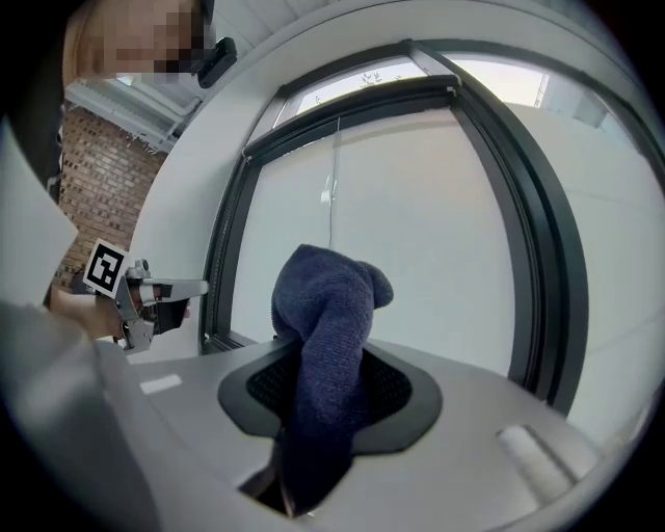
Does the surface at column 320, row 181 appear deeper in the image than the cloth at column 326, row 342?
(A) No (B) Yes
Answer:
B
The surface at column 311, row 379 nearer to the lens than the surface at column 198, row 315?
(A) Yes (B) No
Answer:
A
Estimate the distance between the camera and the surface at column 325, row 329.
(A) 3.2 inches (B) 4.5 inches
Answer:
A
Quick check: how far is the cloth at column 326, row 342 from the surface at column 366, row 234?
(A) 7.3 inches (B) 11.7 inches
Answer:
B
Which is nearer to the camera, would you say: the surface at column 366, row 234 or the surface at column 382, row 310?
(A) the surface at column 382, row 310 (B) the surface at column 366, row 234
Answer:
A
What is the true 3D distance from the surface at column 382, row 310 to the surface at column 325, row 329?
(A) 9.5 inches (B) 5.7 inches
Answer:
A
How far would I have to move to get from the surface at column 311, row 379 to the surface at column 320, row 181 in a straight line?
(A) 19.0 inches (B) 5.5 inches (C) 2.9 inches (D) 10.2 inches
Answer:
A
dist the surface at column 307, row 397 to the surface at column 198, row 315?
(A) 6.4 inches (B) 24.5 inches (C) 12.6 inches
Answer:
B
